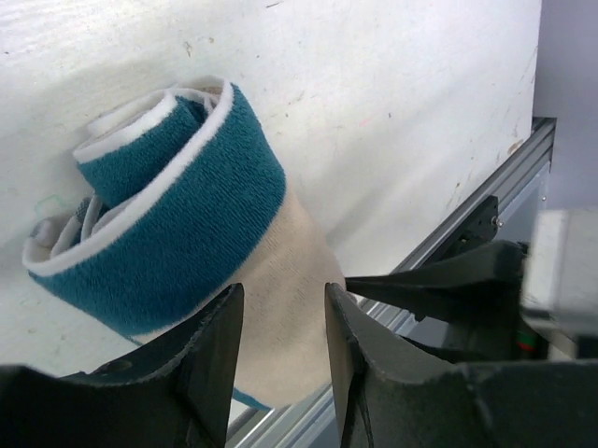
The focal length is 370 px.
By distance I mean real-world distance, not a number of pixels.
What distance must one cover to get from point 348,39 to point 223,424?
0.844 feet

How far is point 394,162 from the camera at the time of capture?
1.125 feet

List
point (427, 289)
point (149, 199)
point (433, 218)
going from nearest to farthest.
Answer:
point (149, 199), point (427, 289), point (433, 218)

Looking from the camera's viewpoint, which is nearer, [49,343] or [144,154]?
[144,154]

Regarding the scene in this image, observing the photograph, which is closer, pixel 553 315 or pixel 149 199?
pixel 553 315

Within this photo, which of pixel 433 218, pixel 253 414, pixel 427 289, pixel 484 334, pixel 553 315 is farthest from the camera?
pixel 433 218

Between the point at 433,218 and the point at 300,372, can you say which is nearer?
the point at 300,372

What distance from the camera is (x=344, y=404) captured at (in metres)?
0.092

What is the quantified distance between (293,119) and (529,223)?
55.6cm

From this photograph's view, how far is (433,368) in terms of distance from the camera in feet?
0.219

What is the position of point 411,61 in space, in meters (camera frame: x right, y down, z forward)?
(0.093, -0.145, 0.317)

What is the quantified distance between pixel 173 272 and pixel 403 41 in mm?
269

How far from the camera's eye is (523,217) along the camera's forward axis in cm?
60.4

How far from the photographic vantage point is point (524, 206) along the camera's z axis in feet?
1.955

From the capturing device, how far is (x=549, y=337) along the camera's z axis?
0.111 m

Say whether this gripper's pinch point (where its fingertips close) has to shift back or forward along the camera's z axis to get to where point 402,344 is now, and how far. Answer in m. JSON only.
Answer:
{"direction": "back", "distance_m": 0.064}

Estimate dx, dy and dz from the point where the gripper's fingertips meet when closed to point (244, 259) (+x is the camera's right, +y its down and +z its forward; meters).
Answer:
(-0.018, -0.010, 0.011)

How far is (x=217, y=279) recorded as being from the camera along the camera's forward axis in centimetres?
15.6

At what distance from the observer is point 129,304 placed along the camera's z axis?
14.5 centimetres

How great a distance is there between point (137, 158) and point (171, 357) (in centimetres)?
9.6

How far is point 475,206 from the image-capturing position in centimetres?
47.5

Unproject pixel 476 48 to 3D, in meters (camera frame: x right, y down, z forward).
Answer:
(0.180, -0.188, 0.378)

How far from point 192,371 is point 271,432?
30.8cm

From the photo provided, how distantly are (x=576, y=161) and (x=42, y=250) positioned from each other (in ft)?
2.315

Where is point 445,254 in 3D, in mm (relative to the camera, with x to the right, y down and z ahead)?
(170, 33, 442)

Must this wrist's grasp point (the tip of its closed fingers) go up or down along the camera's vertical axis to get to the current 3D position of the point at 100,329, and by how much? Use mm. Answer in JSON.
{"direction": "down", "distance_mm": 35}

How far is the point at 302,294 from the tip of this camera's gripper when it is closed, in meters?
0.051
